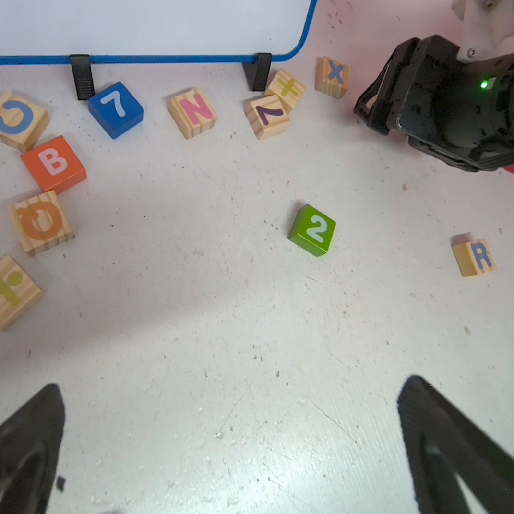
**In 3D, how far are the fingertips from the green cube at [311, 231], in cm? Tell me briefly.**
Approximately 18.6 centimetres.

